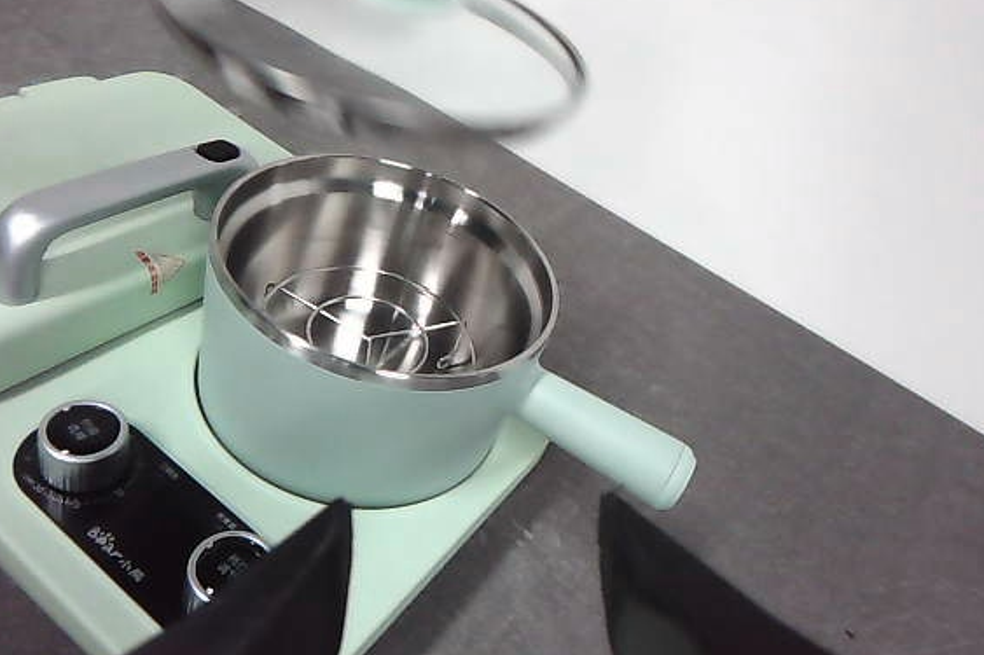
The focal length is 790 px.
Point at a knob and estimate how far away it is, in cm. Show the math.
Location: (84, 434)
Opposite edges: (83, 402), (83, 491)
Apparent size = 491 - 402 = 89 px
Real size: about 3.6 cm
Depth = focal length * real size / apparent size = 790 * 3.6 / 89 = 32.0 cm
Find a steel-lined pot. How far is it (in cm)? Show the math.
Location: (380, 310)
Opposite edges: (446, 488), (447, 181)
Apparent size = sqrt((447 - 446)^2 + (488 - 181)^2) = 307 px
Real size: about 15.6 cm
Depth = focal length * real size / apparent size = 790 * 15.6 / 307 = 40.1 cm
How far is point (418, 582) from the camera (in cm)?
33.6
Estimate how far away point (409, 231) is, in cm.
40.8
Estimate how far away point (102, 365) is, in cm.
36.3
